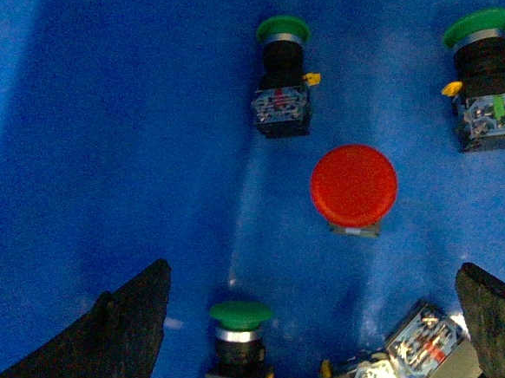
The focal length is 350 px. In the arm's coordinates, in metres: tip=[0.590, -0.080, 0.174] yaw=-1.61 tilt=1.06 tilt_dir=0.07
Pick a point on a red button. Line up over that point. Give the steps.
Red button: at (354, 185)
Spot straight below the gripper: (324, 331)
Error right in the image ≈ 0.019 m
Error up in the image ≈ 0.049 m
Image right, in the arm's axes = (cos(yaw), sin(yaw)) = (cos(-1.61), sin(-1.61)) = (-0.039, -0.999)
Image up, in the arm's axes = (-sin(yaw), cos(yaw)) = (0.999, -0.039)
Move = error right × image right + error up × image up = 0.019 × (-0.039, -0.999) + 0.049 × (0.999, -0.039) = (0.048, -0.021) m
New position = tip + move = (0.590, -0.080) + (0.048, -0.021) = (0.638, -0.101) m
Distance to move = √(0.048² + (-0.021)²) = 0.052 m
Lined up before moving (within 0.02 m)? 0.052 ≥ 0.02, so no
